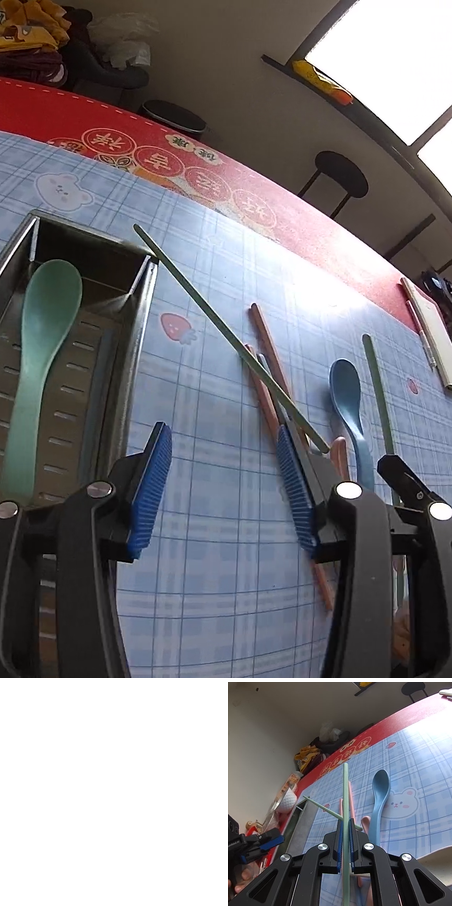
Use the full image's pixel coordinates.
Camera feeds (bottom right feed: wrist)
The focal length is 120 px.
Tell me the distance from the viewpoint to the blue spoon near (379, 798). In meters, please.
That's 0.166 meters.
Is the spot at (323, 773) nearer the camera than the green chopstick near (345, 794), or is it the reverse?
It looks like the green chopstick near (345, 794) is nearer.
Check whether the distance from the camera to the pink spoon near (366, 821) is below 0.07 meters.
no
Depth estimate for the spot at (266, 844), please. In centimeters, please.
Depth: 19.6 centimeters.
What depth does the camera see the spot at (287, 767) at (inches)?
Looks like 41.3 inches.
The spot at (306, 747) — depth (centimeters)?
About 105.4 centimeters from the camera.
